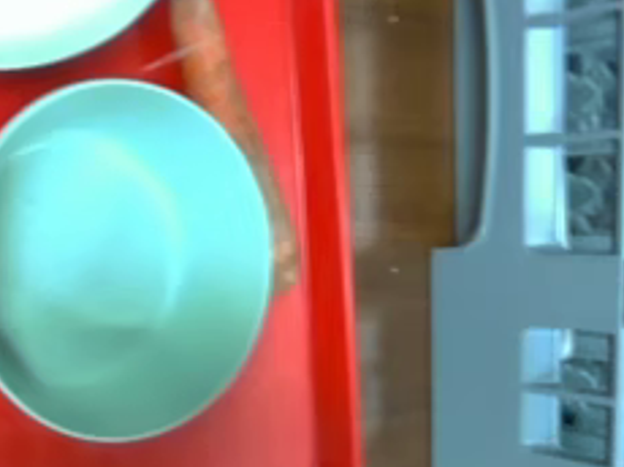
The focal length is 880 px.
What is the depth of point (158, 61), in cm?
34.2
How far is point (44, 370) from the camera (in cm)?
32.9
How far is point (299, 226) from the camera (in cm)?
39.4
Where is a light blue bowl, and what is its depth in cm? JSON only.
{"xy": [112, 234], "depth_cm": 33.8}
